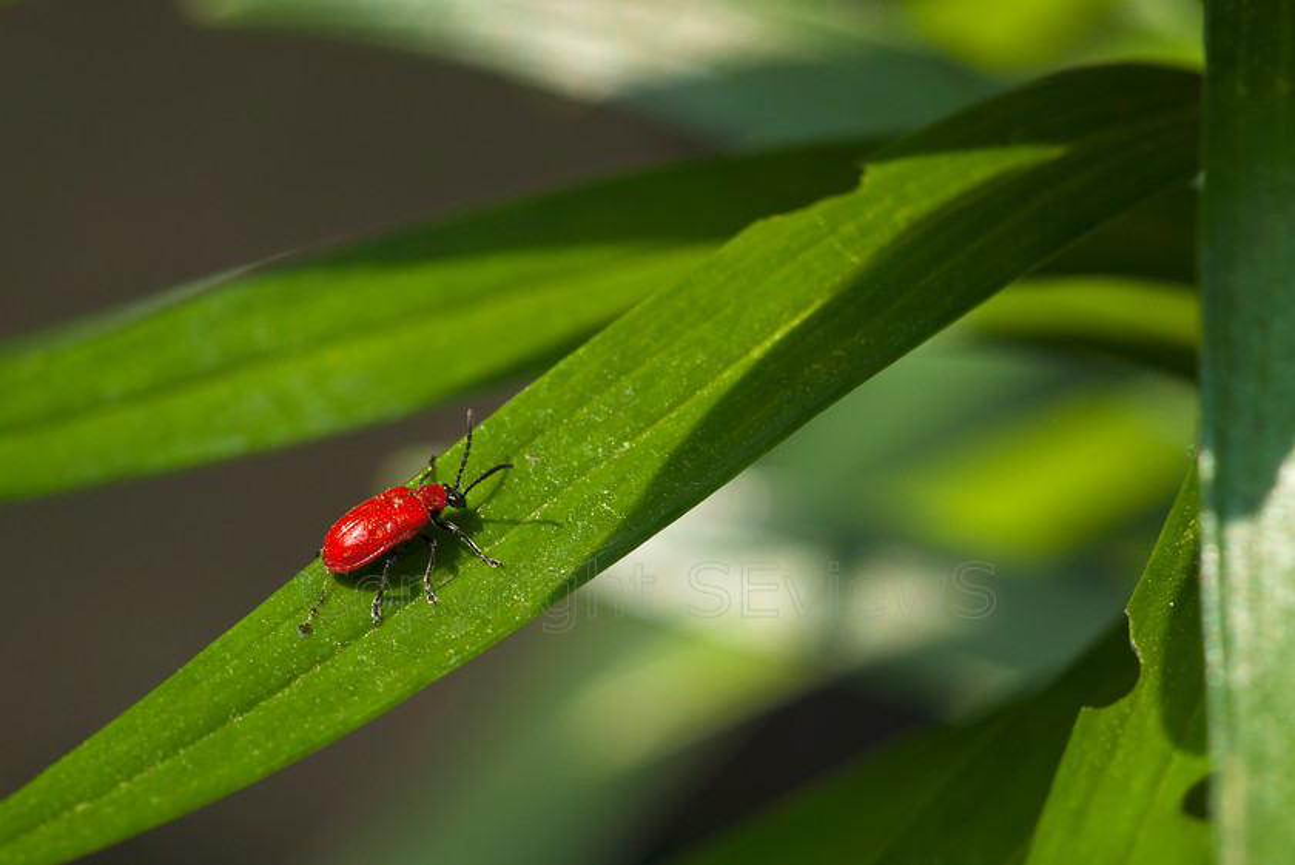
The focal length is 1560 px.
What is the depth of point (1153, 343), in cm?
11.4
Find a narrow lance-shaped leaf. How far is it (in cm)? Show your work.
Location: (1144, 731)
Edges: (1113, 864), (1194, 472)
Size in pixels = √((1194 - 1113)² + (864 - 472)²) = 400 px
Physical size ≈ 2.1 cm
Distance = focal length × physical size / size in pixels = 1560 × 2.1 / 400 = 8.2 cm
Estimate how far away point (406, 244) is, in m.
0.111
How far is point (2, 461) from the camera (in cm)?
10.9
